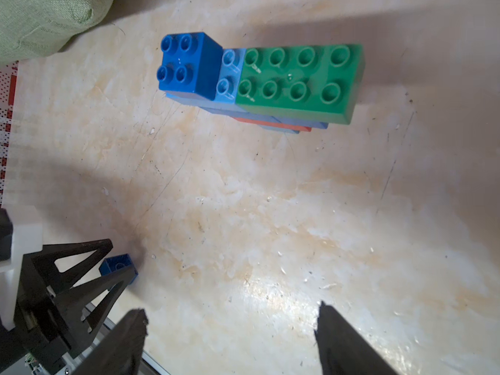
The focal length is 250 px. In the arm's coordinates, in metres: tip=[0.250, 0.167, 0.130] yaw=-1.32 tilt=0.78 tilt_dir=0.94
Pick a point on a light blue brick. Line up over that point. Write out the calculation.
Light blue brick: pixel (229, 74)
Spot straight below the gripper: (312, 271)
Offset right in the picture ≈ -0.025 m
Offset up in the picture ≈ 0.121 m
Picture right, in the arm's axes = (cos(yaw), sin(yaw)) = (cos(-1.32), sin(-1.32)) = (0.248, -0.969)
Picture up, in the arm's axes = (-sin(yaw), cos(yaw)) = (0.969, 0.248)
Move = offset right · picture right + offset up · picture up = -0.025 · (0.248, -0.969) + 0.121 · (0.969, 0.248) = (0.111, 0.054) m
Target = tip + move = (0.250, 0.167) + (0.111, 0.054) = (0.361, 0.221) m
Length of the move = √(0.111² + 0.054²) = 0.123 m
Lined up before the move (within 0.02 m)? 0.123 ≥ 0.02, so no
